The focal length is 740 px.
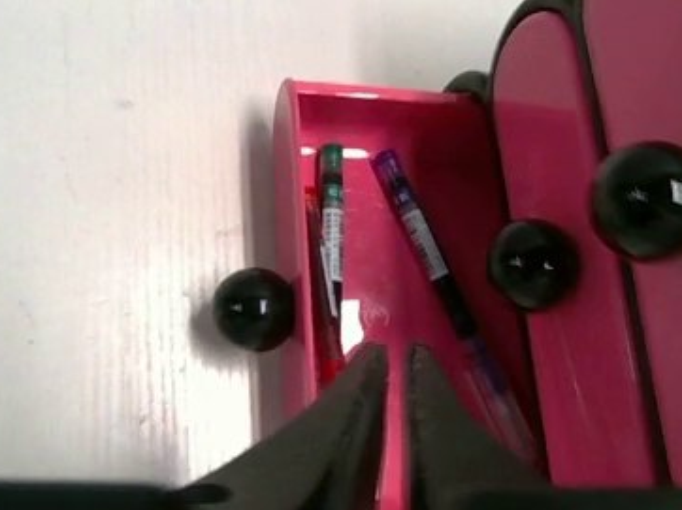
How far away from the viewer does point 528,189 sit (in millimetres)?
251

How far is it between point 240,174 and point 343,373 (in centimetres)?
19.4

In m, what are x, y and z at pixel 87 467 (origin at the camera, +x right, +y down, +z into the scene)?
(-0.086, 0.073, 0.259)

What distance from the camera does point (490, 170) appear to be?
1.010 feet

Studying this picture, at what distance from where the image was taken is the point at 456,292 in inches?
11.81

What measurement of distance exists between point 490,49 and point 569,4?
0.465 feet

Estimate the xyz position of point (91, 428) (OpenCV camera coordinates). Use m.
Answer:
(-0.085, 0.060, 0.263)

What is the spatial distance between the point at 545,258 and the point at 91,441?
0.166 meters

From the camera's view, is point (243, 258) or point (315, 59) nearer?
point (243, 258)

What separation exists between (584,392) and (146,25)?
0.744 feet

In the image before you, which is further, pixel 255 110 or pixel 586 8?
pixel 255 110

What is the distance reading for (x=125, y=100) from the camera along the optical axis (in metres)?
0.303

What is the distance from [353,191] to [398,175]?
0.066ft

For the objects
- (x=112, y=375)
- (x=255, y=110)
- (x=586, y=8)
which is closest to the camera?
(x=586, y=8)

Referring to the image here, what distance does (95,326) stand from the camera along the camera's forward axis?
274 millimetres

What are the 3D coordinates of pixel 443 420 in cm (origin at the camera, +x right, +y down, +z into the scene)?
(1.4, 2.3, 10.1)

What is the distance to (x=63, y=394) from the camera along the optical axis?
0.264 m

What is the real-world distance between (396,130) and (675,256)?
0.153 meters

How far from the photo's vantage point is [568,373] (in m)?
0.228

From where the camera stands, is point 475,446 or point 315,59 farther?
point 315,59

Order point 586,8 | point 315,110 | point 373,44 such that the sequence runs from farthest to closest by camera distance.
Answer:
1. point 373,44
2. point 315,110
3. point 586,8

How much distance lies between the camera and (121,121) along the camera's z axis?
30.0 cm

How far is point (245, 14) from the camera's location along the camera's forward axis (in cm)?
33.2
